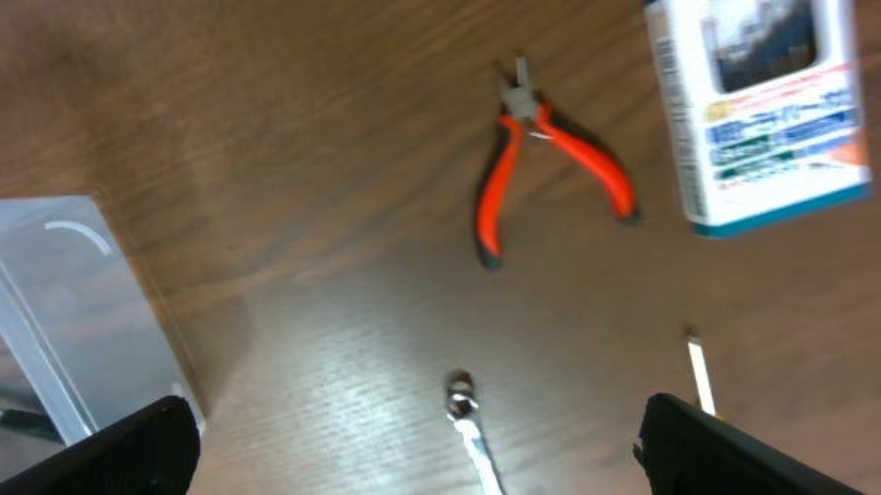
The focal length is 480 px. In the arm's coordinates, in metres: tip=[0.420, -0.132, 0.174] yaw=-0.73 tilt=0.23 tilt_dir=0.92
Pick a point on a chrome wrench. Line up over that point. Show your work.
Chrome wrench: at (461, 399)
Going straight down, the gripper lands at: (417, 259)
Offset right in the picture ≈ 0.027 m
Offset up in the picture ≈ -0.087 m
Picture right, in the arm's axes = (cos(yaw), sin(yaw)) = (cos(-0.73), sin(-0.73)) = (0.745, -0.667)
Picture up, in the arm's axes = (-sin(yaw), cos(yaw)) = (0.667, 0.745)
Move = offset right × picture right + offset up × picture up = 0.027 × (0.745, -0.667) + (-0.087) × (0.667, 0.745) = (-0.038, -0.083) m
Goal = tip + move = (0.420, -0.132) + (-0.038, -0.083) = (0.382, -0.215) m
Length of the move = √((-0.038)² + (-0.083)²) = 0.091 m
Already lined up (within 0.02 m)? 0.091 ≥ 0.02, so no
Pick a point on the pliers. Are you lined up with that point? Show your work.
Pliers: at (528, 111)
Going straight down, the gripper lands at: (417, 259)
Offset right in the picture ≈ 0.056 m
Offset up in the picture ≈ 0.081 m
Picture right, in the arm's axes = (cos(yaw), sin(yaw)) = (cos(-0.73), sin(-0.73)) = (0.745, -0.667)
Picture up, in the arm's axes = (-sin(yaw), cos(yaw)) = (0.667, 0.745)
Move = offset right × picture right + offset up × picture up = 0.056 × (0.745, -0.667) + 0.081 × (0.667, 0.745) = (0.096, 0.023) m
Goal = tip + move = (0.420, -0.132) + (0.096, 0.023) = (0.516, -0.109) m
Length of the move = √(0.096² + 0.023²) = 0.099 m
Lined up (within 0.02 m)? 0.099 ≥ 0.02, so no
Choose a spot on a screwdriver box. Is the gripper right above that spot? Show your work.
Screwdriver box: at (756, 57)
Going straight down, the gripper lands at: (417, 259)
Offset right in the picture ≈ 0.160 m
Offset up in the picture ≈ 0.104 m
Picture right, in the arm's axes = (cos(yaw), sin(yaw)) = (cos(-0.73), sin(-0.73)) = (0.745, -0.667)
Picture up, in the arm's axes = (-sin(yaw), cos(yaw)) = (0.667, 0.745)
Move = offset right × picture right + offset up × picture up = 0.160 × (0.745, -0.667) + 0.104 × (0.667, 0.745) = (0.189, -0.029) m
Goal = tip + move = (0.420, -0.132) + (0.189, -0.029) = (0.609, -0.161) m
Length of the move = √(0.189² + (-0.029)²) = 0.191 m
Lined up (within 0.02 m)? 0.191 ≥ 0.02, so no
